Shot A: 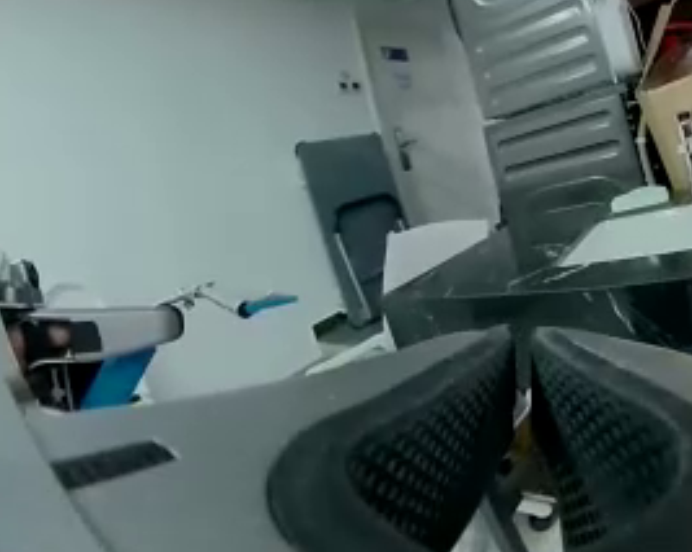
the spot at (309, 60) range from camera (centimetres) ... 251
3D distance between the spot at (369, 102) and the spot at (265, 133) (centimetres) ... 86
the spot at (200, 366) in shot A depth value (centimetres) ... 227
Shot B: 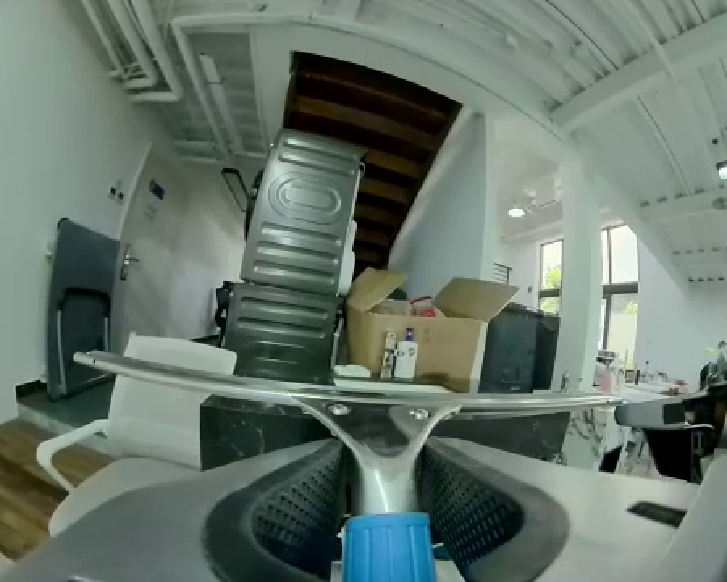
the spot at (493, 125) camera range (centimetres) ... 160
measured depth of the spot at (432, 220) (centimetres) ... 225
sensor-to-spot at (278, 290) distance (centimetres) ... 116
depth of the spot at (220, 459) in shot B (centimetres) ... 37
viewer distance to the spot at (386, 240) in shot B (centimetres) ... 279
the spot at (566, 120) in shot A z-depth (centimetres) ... 100
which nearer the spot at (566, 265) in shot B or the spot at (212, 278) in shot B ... spot at (566, 265) in shot B
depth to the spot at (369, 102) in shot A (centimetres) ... 278
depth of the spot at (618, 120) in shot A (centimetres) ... 87
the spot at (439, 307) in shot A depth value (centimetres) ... 63
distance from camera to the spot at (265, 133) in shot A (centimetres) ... 239
